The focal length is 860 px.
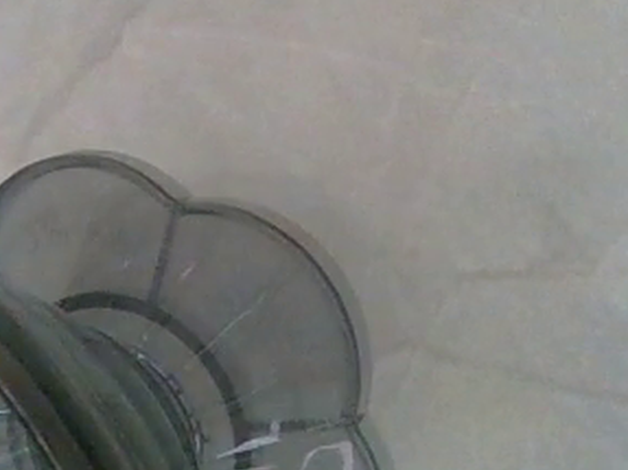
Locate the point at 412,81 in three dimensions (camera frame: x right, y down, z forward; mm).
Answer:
(19, -30, 175)

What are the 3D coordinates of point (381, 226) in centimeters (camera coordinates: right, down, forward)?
(1.3, -0.2, 17.7)

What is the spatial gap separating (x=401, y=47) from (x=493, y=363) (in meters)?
0.064

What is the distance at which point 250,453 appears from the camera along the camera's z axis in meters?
0.171

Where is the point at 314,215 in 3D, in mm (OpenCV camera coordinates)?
(0, -4, 180)

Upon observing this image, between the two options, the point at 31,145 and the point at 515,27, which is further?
the point at 31,145

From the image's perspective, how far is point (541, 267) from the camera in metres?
0.171

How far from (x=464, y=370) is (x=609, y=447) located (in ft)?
0.094

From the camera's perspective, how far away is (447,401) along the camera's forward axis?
176mm

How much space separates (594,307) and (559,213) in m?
0.018

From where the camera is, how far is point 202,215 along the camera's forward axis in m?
0.182

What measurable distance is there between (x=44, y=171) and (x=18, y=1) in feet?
0.134

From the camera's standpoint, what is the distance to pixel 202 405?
170 mm

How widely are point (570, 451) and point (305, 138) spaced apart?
78 mm

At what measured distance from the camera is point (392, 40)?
17.5 cm

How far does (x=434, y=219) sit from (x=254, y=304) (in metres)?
0.039

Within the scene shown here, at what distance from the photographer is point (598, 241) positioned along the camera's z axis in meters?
0.169

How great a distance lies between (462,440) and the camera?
17.5 cm

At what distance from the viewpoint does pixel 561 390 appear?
0.172 metres
